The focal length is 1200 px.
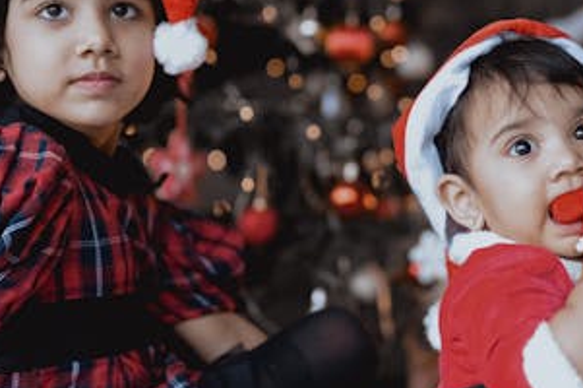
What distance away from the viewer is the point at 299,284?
271 cm

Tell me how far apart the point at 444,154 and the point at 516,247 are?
0.17 m

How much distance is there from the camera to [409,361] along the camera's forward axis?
2454mm

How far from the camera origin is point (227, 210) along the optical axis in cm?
250

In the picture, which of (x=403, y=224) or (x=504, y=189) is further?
(x=403, y=224)

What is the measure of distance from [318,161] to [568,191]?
1.42m

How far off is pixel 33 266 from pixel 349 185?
1.26 metres

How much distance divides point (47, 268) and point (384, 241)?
1.38 meters

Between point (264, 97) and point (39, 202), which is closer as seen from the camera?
point (39, 202)

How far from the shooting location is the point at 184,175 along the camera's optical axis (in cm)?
237

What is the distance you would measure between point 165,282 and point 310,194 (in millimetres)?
1084

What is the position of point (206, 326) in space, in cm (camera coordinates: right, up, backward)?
(-10, -16, -145)

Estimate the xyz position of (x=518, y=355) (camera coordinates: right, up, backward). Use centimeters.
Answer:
(18, -13, -95)

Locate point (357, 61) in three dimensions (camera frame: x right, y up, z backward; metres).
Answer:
(0.14, 0.28, -2.56)

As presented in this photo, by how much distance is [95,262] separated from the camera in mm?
1249

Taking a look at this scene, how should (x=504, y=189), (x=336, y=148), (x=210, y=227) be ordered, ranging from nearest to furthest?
(x=504, y=189)
(x=210, y=227)
(x=336, y=148)

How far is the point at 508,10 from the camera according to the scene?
3.65m

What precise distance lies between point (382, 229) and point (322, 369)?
1164 millimetres

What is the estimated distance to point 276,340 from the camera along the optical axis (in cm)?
135

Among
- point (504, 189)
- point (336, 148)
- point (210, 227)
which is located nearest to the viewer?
point (504, 189)

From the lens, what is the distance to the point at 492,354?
0.97 metres

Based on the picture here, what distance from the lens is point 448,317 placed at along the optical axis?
42.4 inches
